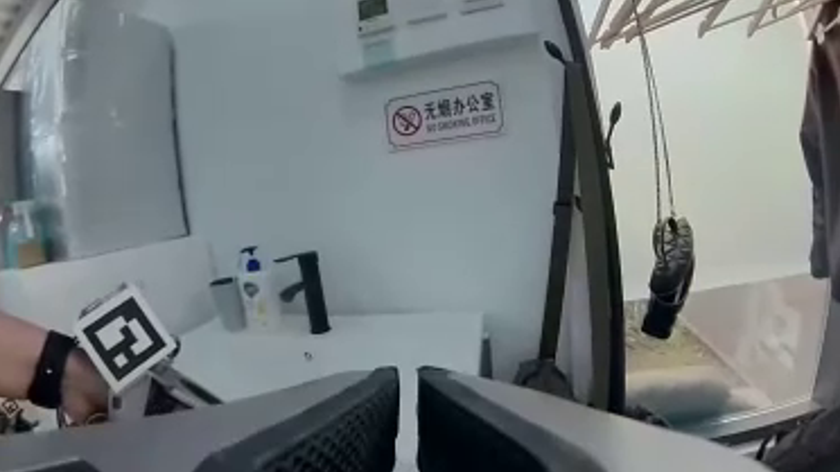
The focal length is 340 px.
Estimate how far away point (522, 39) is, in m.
0.622
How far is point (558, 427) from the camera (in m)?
0.067
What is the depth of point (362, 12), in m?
0.696
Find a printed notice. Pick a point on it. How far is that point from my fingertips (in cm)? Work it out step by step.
Where the fingertips would meet: pixel (392, 358), depth ≈ 10.7 cm
Printed notice: pixel (468, 111), depth ≈ 69.1 cm
Ahead = object depth - fingertip depth = 69.1 - 10.7 = 58.4 cm
Right of the fingertips ≈ 12.2 cm
Down from the fingertips ≈ -23.3 cm
Total distance = √(ahead² + right² + down²) = √(58.4² + 12.2² + (-23.3)²) = 64.0 cm
